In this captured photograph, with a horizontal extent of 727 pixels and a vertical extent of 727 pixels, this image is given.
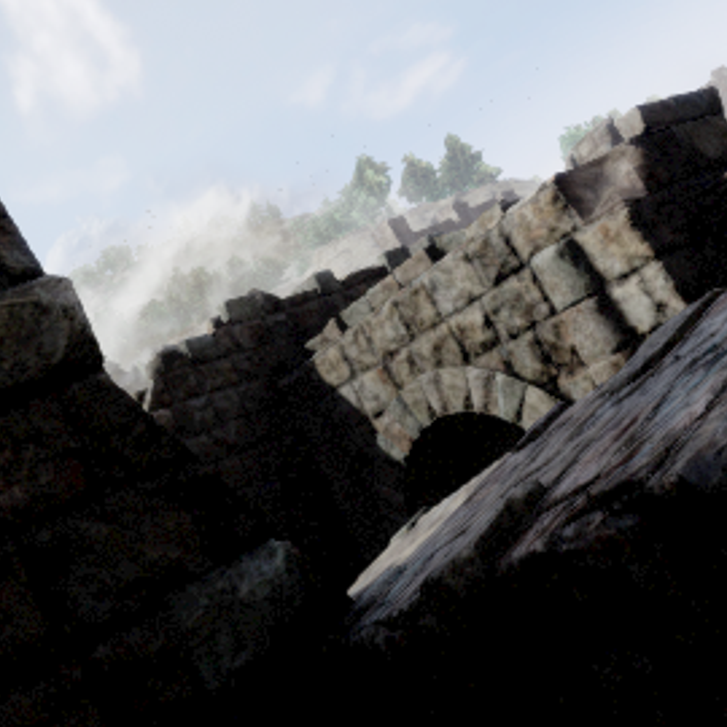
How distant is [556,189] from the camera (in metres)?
7.47

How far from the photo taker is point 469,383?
28.8ft

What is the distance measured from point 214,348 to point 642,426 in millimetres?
9271

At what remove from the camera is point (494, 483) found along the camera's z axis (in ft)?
11.8

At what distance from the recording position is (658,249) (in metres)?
7.08

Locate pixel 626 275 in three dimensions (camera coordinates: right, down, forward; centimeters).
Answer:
(207, -72, 727)

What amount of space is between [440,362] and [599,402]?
6087mm

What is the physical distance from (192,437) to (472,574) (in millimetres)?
8453

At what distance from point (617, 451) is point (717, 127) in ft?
23.1

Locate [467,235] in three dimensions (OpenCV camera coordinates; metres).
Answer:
(0.95, -1.23, 8.41)

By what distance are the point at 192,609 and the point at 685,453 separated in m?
2.23

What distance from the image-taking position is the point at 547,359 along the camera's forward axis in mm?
8121

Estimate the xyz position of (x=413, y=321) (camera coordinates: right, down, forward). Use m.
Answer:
(0.49, -0.45, 9.24)

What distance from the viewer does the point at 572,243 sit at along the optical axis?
7492 mm

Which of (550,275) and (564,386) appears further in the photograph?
(564,386)

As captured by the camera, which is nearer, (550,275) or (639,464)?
(639,464)

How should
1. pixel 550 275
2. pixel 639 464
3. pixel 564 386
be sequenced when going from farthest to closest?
pixel 564 386 → pixel 550 275 → pixel 639 464

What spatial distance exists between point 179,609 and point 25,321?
1.29 meters

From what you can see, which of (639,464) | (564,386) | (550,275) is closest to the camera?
(639,464)

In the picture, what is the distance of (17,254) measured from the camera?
345cm

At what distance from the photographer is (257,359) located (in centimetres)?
1134

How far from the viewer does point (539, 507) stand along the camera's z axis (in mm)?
2314
